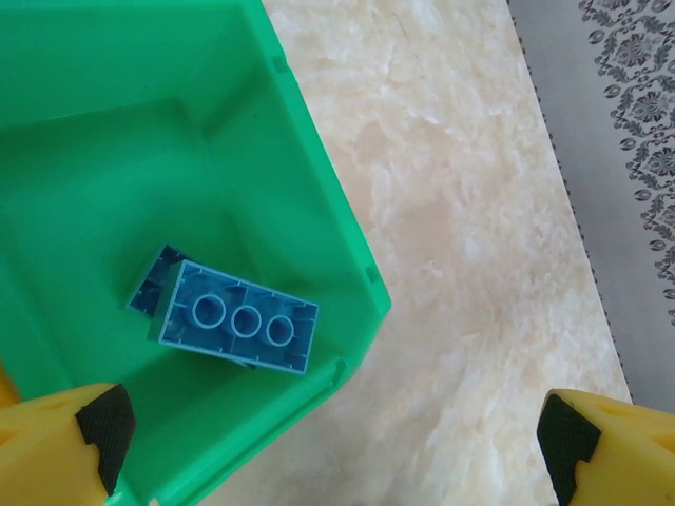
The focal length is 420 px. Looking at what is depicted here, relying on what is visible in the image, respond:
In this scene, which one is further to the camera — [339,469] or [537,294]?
[537,294]

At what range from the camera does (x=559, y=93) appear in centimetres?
46.2

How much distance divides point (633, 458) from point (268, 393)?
0.466ft

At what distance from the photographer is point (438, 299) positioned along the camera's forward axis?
30.8 centimetres

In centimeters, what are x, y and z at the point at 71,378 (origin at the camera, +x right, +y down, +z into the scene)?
(-10.7, 5.1, 17.0)

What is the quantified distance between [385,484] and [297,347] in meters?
0.14

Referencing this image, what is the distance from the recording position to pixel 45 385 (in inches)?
6.37

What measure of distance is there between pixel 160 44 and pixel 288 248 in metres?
0.10

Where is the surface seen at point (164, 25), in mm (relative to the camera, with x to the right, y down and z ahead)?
(-64, -88, 157)

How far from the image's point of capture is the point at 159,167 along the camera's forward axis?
0.663 feet

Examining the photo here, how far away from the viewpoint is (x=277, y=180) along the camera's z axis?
0.18 metres

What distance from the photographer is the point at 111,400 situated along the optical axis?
0.284 feet

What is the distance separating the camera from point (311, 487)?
0.755 feet

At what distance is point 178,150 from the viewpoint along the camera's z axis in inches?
8.20

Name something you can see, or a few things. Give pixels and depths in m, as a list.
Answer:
- green bin [317,211]: 0.171 m

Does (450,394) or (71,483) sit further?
(450,394)

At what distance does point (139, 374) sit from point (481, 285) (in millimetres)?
262

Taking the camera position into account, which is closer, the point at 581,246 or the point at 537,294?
the point at 537,294
